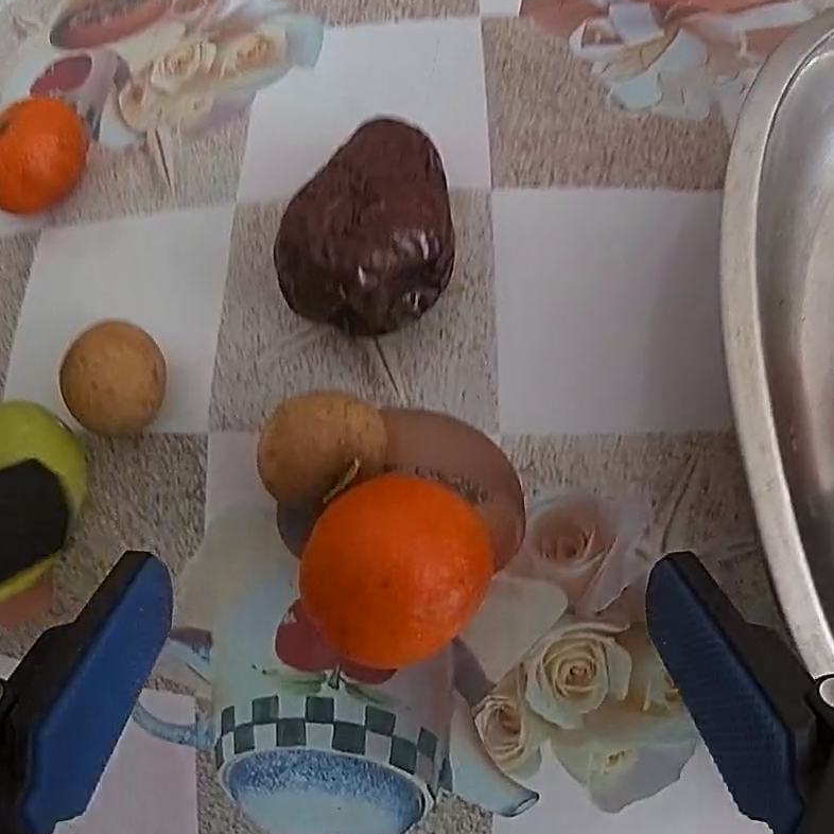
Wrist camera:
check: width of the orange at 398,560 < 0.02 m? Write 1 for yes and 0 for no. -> 0
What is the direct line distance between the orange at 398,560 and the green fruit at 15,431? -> ~0.087 m
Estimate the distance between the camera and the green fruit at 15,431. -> ~0.122 m
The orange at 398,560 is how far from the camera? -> ~0.103 m
